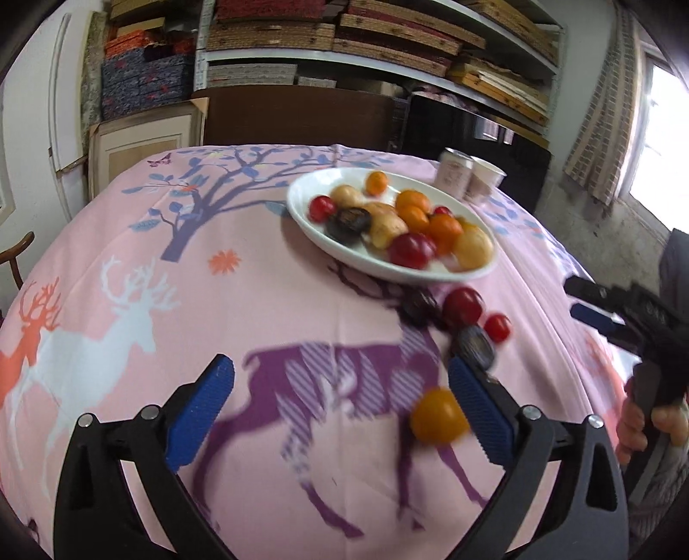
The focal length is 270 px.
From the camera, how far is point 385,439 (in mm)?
139

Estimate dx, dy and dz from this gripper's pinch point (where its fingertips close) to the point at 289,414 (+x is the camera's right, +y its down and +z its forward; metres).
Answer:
(-0.031, 0.044, 0.013)

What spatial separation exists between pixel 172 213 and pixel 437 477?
1.236 ft

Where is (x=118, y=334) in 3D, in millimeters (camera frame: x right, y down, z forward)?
(-171, 39, 148)

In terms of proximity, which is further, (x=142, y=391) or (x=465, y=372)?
(x=142, y=391)

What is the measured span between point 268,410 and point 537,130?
1859 mm

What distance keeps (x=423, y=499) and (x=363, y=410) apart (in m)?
0.071

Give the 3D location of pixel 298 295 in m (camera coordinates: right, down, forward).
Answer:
(-0.035, 0.010, 0.215)

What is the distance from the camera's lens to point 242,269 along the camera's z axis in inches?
8.94

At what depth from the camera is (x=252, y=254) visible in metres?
0.243

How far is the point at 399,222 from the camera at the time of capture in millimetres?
251

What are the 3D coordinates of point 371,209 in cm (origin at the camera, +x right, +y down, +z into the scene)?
(3.3, -8.0, 27.6)

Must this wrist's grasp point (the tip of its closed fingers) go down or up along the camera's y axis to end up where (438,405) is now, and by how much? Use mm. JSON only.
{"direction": "down", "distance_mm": 31}

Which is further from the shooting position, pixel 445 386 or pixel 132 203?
pixel 132 203

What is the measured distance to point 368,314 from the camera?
0.695 feet

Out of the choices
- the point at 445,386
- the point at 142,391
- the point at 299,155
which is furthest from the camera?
the point at 299,155

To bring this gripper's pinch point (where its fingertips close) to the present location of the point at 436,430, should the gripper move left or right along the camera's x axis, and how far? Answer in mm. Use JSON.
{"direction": "right", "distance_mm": 52}

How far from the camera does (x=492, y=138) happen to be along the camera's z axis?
1007mm

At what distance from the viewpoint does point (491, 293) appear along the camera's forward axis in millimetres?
261

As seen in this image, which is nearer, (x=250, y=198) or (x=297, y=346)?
(x=297, y=346)

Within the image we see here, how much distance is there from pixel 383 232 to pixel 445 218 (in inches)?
3.01

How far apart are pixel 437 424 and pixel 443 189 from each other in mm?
431

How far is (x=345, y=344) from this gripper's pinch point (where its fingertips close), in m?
0.058

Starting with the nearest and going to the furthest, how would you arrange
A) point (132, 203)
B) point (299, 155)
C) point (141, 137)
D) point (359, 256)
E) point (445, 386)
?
point (445, 386) → point (359, 256) → point (132, 203) → point (299, 155) → point (141, 137)

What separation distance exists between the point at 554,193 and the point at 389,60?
1224 millimetres

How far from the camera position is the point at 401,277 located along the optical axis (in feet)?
0.690

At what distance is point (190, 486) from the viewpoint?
0.095 meters
